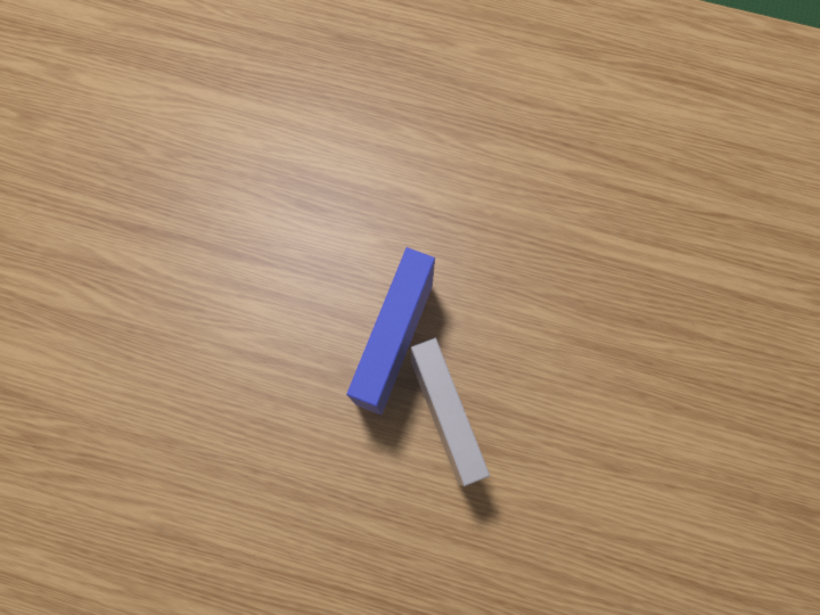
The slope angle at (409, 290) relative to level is 0 deg.
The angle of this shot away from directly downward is 13 deg.
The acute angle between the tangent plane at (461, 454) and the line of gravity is 90 deg.
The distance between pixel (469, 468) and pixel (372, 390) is 0.078 metres.
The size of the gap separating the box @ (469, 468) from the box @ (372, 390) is 0.006 metres.
